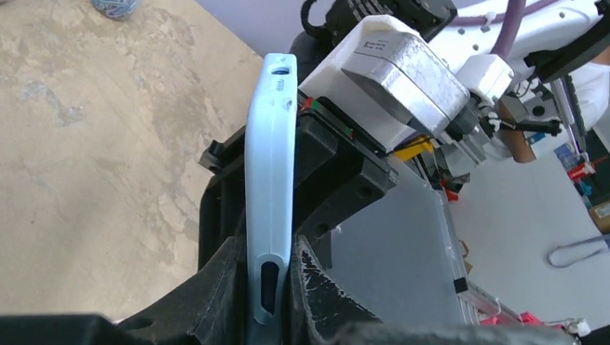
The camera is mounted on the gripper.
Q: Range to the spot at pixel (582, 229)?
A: Approx. 255 centimeters
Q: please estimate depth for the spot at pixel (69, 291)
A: Approx. 31 centimeters
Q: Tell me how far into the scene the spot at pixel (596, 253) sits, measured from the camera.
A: Approx. 244 centimeters
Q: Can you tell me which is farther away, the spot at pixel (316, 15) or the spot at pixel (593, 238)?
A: The spot at pixel (593, 238)
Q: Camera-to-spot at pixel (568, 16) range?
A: Approx. 37 centimeters
